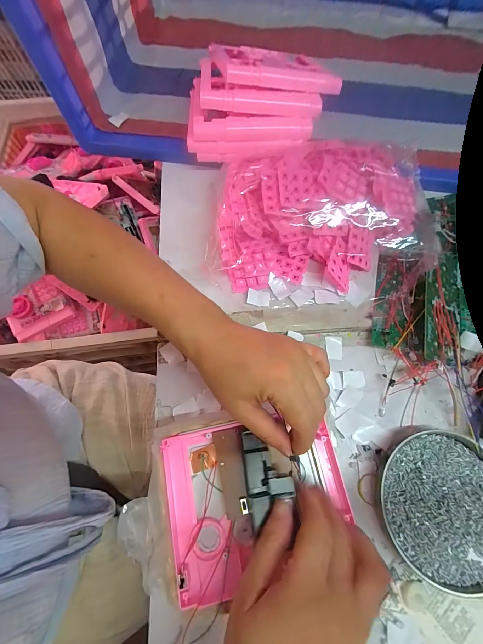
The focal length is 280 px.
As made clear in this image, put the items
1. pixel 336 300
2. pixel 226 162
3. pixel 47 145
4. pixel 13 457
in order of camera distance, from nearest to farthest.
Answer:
pixel 13 457 → pixel 336 300 → pixel 226 162 → pixel 47 145

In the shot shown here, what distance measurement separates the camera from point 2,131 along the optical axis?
0.920 meters

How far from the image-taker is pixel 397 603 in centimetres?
26.2

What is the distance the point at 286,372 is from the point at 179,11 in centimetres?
78.3

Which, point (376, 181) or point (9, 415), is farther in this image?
point (376, 181)

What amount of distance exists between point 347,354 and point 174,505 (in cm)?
25.3

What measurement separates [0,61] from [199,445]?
6.419 feet

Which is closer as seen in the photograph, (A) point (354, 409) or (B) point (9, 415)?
(B) point (9, 415)

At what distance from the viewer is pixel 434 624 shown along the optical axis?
0.259 metres

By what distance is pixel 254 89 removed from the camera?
1.188 feet

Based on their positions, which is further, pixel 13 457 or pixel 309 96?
pixel 309 96

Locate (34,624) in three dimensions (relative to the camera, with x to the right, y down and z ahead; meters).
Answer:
(-0.153, 0.223, 0.205)

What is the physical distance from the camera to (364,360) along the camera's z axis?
0.344 meters

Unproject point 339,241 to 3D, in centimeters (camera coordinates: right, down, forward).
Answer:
(12.4, -10.2, 35.1)

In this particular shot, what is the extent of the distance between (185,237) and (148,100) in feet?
0.925

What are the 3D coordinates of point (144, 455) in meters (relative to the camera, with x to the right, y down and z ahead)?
(-0.125, 0.172, 0.357)

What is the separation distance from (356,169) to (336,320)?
0.651 ft

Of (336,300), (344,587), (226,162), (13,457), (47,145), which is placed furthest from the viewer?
(47,145)

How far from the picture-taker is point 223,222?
0.327 m

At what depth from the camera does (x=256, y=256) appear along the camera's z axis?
14.20 inches

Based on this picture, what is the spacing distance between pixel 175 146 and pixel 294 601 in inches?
20.44

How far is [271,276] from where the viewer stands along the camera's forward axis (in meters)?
0.362

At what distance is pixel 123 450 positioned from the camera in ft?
1.175
